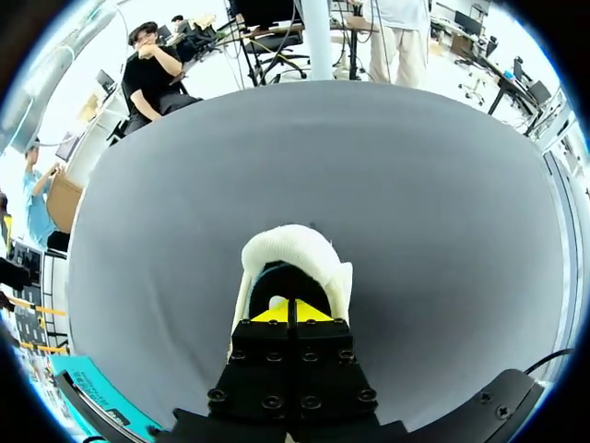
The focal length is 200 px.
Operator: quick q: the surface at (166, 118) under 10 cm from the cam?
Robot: no
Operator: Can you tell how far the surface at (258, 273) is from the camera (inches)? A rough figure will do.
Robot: About 5 in.
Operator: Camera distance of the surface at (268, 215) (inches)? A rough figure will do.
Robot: I'd say 9 in.
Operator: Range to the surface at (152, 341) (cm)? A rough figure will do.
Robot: 19 cm or so.
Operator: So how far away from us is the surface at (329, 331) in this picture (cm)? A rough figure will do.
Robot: About 8 cm from the camera.
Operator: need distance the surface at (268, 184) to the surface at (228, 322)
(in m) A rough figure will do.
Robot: About 0.17 m, straight-line.
